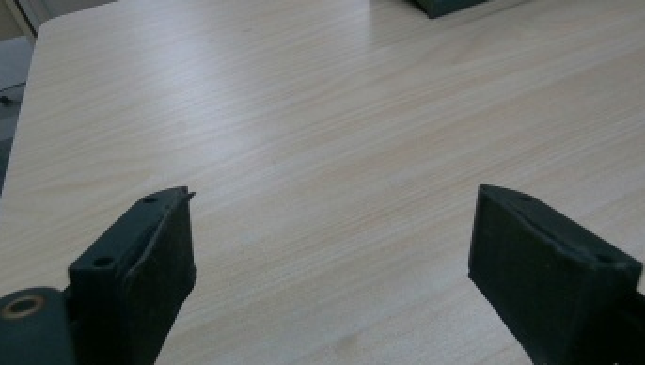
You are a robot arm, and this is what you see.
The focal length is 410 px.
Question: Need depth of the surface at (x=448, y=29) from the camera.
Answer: Roughly 0.357 meters

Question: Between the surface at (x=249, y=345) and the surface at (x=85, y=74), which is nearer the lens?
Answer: The surface at (x=249, y=345)

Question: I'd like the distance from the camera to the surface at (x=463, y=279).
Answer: Roughly 0.184 meters

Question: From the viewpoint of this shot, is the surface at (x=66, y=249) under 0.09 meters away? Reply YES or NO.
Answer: NO

